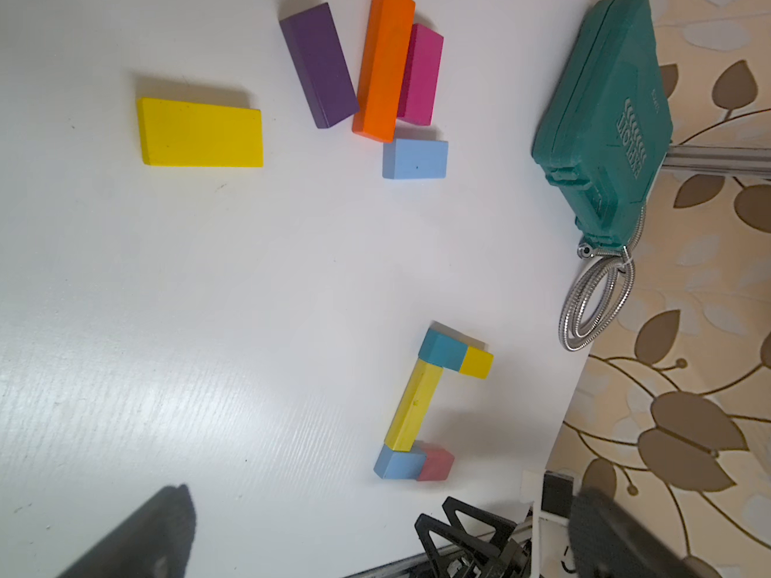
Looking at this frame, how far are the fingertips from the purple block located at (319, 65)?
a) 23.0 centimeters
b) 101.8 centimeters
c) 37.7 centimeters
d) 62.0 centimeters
a)
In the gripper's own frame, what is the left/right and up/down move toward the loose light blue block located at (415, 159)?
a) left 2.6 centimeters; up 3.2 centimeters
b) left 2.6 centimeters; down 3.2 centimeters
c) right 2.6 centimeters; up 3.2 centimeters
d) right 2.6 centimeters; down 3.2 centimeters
c)
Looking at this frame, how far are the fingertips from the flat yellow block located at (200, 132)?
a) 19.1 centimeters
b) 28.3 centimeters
a)
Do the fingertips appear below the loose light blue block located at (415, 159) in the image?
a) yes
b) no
a)
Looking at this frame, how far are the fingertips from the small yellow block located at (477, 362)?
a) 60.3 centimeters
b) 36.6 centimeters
b)
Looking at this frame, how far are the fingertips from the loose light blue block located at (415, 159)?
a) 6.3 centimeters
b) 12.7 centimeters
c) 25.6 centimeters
c)
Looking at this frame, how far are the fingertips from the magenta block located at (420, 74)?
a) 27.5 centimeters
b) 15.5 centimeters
a)
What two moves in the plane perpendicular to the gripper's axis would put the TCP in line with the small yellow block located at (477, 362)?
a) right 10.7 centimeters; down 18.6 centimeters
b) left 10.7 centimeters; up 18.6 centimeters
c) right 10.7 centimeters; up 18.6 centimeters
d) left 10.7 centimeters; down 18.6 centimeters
a)
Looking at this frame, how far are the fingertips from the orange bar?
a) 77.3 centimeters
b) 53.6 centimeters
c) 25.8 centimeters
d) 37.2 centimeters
c)
